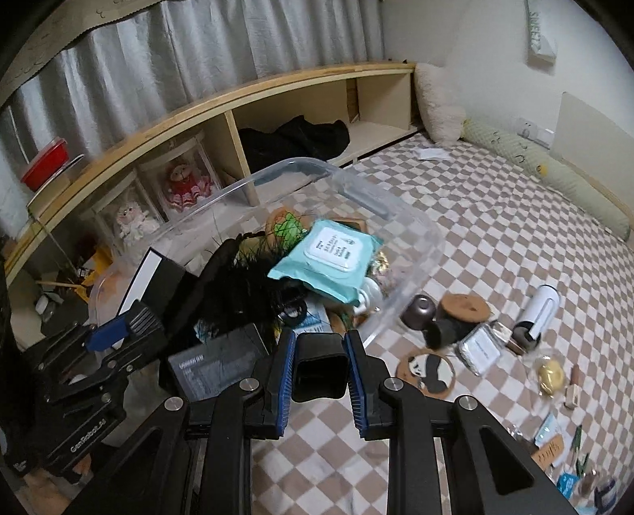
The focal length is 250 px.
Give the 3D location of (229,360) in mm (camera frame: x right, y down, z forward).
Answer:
(-85, 98, 216)

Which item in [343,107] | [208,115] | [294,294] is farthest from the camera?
[343,107]

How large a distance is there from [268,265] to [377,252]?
0.493 feet

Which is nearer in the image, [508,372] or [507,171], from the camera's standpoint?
[508,372]

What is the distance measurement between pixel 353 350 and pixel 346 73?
0.700 m

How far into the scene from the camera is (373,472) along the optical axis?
237mm

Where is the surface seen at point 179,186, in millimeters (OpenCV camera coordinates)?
(-353, -188, 555)

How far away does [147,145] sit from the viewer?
33.9 centimetres

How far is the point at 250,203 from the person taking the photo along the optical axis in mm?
357

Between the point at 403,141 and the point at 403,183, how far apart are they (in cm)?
31.5

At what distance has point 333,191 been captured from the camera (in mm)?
369

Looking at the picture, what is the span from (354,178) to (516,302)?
410 millimetres

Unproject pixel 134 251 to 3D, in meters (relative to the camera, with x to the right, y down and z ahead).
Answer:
(-0.229, -0.012, 0.254)

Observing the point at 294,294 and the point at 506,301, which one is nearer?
the point at 294,294

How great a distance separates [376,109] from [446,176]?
463mm

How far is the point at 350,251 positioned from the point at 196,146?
0.431 metres

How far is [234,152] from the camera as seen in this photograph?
486 millimetres

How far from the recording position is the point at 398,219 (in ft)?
1.013

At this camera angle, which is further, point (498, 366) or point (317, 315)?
point (498, 366)

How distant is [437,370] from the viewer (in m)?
0.326

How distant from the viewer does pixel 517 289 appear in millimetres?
404

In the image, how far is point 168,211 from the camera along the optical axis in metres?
0.527

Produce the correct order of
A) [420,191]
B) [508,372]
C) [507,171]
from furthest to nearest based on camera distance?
[507,171] → [420,191] → [508,372]
